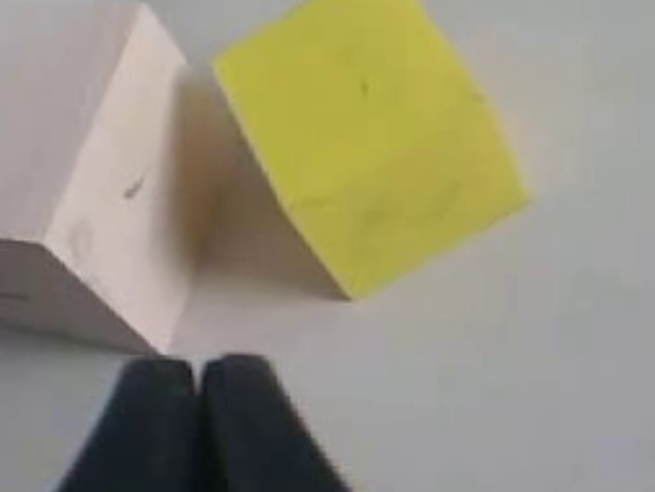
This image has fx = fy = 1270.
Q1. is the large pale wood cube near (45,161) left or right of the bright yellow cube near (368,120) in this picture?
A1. left

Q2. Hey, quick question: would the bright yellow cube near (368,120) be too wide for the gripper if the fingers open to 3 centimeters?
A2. Yep.

